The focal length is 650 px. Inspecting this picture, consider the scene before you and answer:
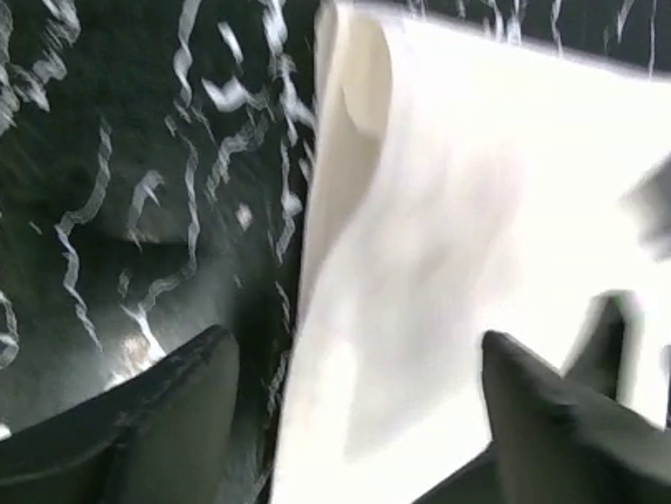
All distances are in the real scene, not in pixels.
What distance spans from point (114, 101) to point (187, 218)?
0.163 ft

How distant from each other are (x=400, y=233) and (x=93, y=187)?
133 millimetres

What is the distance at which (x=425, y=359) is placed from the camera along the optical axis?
30.8 cm

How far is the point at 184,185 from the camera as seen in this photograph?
25.0 centimetres

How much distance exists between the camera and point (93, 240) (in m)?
0.237

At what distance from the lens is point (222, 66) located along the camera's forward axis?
253 millimetres

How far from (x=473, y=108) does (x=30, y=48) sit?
191 mm

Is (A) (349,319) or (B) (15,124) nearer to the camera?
(B) (15,124)

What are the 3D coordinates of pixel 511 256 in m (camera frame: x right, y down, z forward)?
(0.091, 0.003, 0.328)

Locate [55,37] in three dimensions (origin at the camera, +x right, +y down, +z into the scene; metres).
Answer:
(-0.096, -0.074, 0.226)

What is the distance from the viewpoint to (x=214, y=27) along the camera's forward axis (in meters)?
0.251

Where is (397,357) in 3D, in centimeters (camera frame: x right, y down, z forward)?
(2.9, 5.0, 30.1)

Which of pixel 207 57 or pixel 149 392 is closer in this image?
pixel 149 392

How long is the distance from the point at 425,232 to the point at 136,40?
14.8 centimetres

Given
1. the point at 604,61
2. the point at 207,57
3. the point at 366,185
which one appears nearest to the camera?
the point at 207,57

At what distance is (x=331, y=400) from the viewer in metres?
0.287

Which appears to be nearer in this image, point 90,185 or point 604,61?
point 90,185

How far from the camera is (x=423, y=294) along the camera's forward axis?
30.5 cm

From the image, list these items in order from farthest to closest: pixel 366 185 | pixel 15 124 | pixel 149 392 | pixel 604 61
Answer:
pixel 604 61
pixel 366 185
pixel 15 124
pixel 149 392

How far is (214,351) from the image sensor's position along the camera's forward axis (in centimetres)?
12.8

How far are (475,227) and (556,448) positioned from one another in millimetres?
229

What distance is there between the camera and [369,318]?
0.292m

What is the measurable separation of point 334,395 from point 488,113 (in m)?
0.155
